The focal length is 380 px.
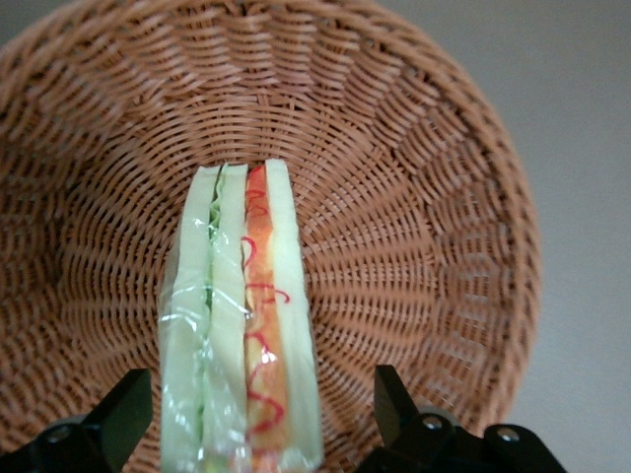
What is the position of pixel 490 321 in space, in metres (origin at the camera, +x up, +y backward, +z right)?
(-0.043, -0.205, 0.093)

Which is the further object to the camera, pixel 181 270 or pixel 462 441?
pixel 181 270

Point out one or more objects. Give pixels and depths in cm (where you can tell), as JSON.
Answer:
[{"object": "wicker basket", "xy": [413, 197], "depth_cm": 22.6}, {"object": "film-wrapped sandwich", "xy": [242, 314]}]

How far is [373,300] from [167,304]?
120mm

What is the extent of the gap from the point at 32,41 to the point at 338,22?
0.133m

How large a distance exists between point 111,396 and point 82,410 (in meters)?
0.118

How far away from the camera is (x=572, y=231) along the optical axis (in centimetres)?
24.8

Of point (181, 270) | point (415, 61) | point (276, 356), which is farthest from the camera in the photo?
point (415, 61)

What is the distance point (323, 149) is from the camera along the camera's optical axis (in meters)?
0.217

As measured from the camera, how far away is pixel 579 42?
238mm

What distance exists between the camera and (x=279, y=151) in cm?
21.3

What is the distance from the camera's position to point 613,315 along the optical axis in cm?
25.6

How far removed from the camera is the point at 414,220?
22.6 cm

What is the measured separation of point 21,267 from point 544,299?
308mm

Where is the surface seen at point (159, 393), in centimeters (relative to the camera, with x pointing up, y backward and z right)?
(-7.6, -19.1, -8.0)

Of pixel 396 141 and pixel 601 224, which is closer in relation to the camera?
pixel 396 141

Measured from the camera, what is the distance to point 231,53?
0.193 m

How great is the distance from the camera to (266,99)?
21.1 centimetres
